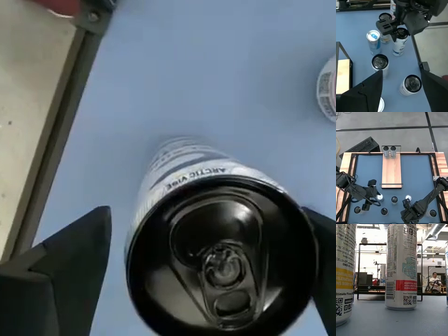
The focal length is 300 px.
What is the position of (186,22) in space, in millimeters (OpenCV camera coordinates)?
(13, -103, 213)

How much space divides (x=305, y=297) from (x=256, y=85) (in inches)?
6.56

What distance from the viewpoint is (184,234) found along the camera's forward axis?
0.270 feet

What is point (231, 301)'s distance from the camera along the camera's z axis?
80 millimetres

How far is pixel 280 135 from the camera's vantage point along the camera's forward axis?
22.4 centimetres

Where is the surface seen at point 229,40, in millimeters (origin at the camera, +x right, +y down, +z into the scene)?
(44, -91, 214)

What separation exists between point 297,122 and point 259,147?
0.034 metres

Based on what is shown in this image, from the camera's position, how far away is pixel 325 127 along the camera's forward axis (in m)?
0.223

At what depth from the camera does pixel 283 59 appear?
21.6cm

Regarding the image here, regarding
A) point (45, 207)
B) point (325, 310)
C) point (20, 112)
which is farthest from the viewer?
point (20, 112)

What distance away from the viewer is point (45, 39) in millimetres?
1003

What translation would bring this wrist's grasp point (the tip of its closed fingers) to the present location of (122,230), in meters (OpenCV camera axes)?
(-0.049, 0.030, 0.126)

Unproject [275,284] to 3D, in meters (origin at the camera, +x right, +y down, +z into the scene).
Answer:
(0.031, 0.034, 0.087)

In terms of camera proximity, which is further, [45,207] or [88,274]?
[45,207]

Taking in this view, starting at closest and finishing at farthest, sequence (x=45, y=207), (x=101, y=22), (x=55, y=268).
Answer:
(x=55, y=268) < (x=101, y=22) < (x=45, y=207)

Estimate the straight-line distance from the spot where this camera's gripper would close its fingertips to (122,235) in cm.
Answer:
14.0

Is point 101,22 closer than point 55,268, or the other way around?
point 55,268

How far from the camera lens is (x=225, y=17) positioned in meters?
0.212

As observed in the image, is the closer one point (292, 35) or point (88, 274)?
point (88, 274)

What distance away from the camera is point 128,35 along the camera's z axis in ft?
0.704

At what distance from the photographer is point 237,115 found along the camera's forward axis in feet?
0.729

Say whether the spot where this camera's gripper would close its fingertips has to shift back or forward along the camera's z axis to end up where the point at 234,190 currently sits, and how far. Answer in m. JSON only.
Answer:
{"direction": "back", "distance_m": 0.027}

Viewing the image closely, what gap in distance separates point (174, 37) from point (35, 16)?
39.01 inches

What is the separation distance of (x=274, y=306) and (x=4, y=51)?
118.6 centimetres

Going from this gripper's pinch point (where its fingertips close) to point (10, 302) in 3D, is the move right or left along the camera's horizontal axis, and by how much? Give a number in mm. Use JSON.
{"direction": "left", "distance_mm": 39}

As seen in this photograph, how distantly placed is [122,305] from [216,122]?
0.164m

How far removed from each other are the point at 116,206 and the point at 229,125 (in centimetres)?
10.6
